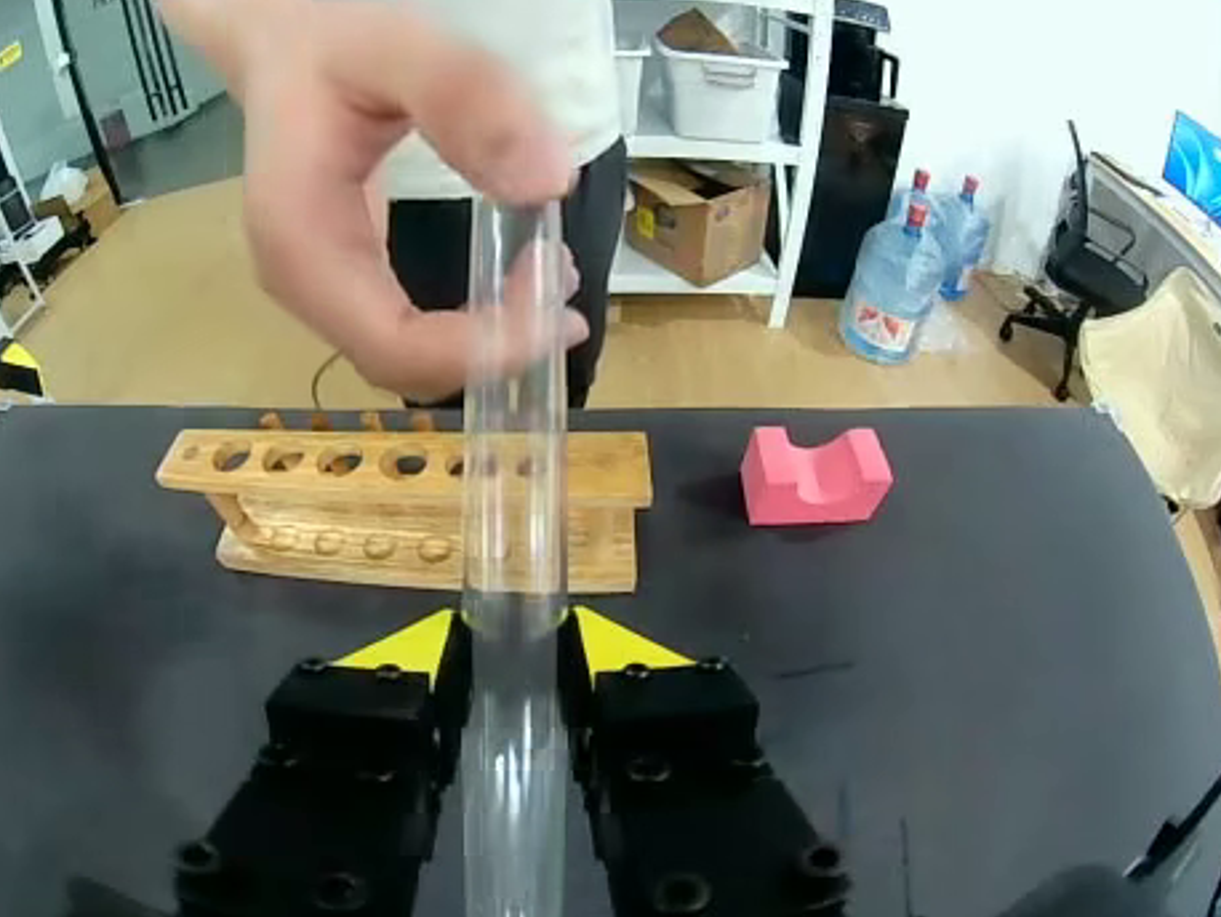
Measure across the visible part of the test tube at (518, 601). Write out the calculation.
Actual size ~ 2.1 cm
Opposite edges: (462, 601), (563, 601)
Size in pixels = 563 - 462 = 101 px
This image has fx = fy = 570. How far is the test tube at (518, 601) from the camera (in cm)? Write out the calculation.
Distance from the camera = focal length * actual size / size in pixels = 570 * 2.1 / 101 = 11.9 cm
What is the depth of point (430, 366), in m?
0.136
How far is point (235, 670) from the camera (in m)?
0.250
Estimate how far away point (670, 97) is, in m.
1.195
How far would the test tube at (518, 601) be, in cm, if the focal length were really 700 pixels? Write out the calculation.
Distance from the camera = focal length * actual size / size in pixels = 700 * 2.1 / 101 = 14.6 cm
